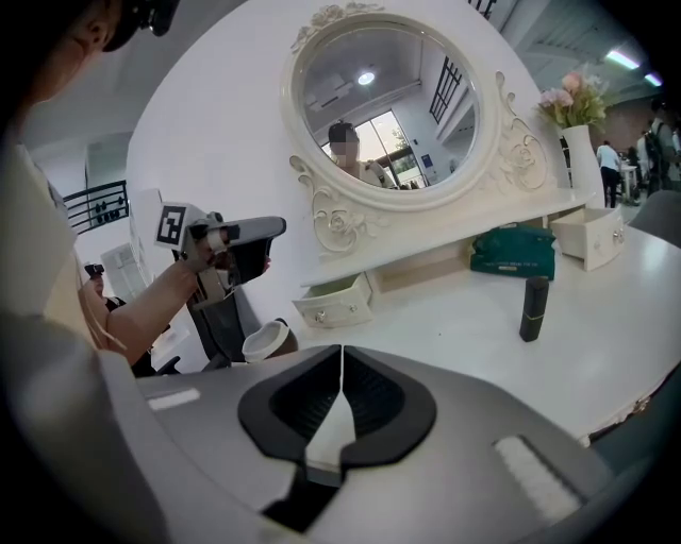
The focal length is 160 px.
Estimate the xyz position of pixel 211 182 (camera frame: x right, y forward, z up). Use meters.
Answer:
(-0.614, 0.567, 0.401)

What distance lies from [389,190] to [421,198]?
7.7 cm

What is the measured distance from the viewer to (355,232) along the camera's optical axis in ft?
1.386

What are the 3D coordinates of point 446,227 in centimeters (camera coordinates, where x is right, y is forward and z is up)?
(23.2, 32.2, 9.2)

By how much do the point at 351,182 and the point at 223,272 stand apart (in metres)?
0.334

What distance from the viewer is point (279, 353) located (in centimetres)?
23.4

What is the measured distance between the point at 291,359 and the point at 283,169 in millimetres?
553

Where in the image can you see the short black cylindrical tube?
(534, 308)

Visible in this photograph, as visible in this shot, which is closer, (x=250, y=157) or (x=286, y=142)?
(x=286, y=142)

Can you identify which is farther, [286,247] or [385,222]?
[286,247]

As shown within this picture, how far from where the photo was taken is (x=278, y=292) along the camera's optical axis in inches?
26.81

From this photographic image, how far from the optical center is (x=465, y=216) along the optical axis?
32.0 centimetres

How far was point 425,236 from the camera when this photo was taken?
1.084 feet

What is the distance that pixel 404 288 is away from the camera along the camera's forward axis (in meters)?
0.349

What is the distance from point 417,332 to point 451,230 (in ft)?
0.731

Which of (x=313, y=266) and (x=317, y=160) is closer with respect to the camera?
(x=317, y=160)

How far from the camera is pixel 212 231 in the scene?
175 mm

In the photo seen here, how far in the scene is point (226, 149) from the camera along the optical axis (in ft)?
1.575

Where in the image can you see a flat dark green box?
(514,252)
